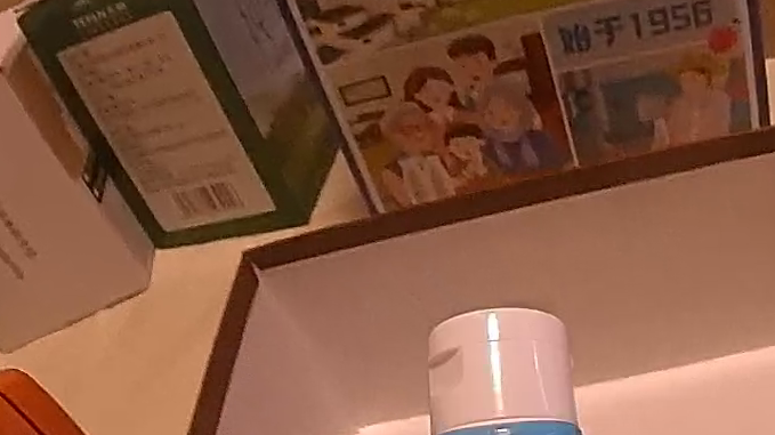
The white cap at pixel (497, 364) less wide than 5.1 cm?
Yes

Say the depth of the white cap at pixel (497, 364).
14.1 cm

